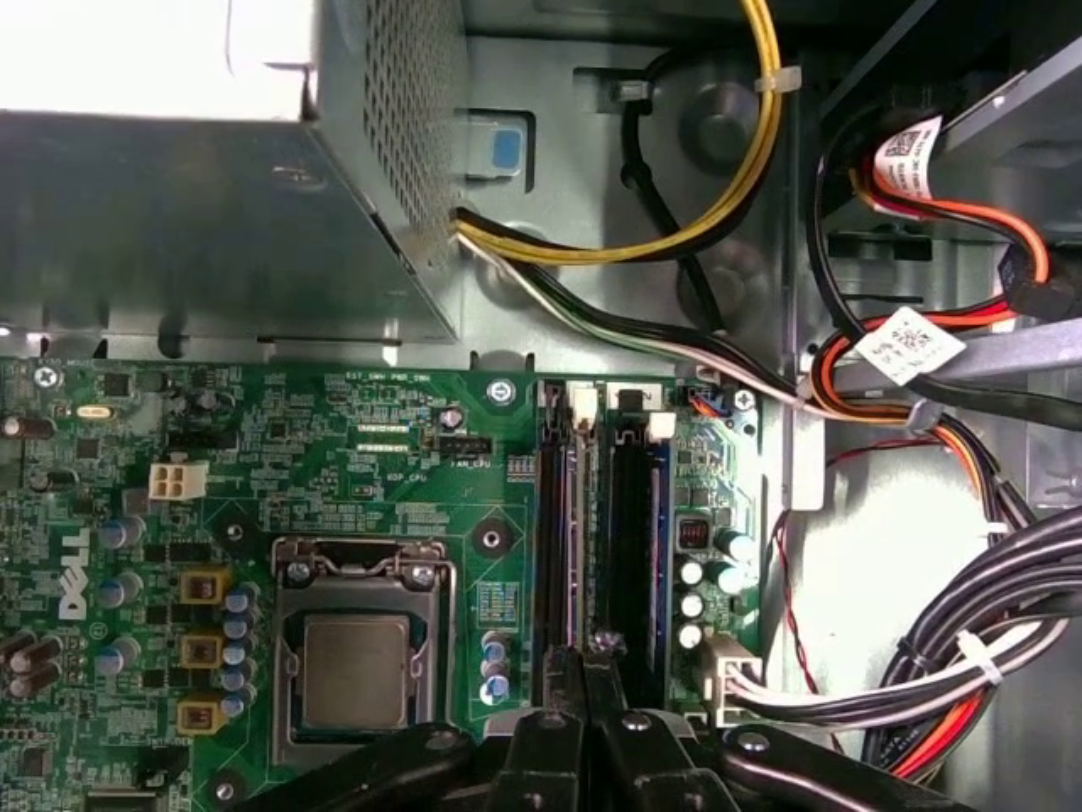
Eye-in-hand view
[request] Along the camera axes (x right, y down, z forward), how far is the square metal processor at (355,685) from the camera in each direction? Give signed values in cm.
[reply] (-5.2, 7.7, 19.0)
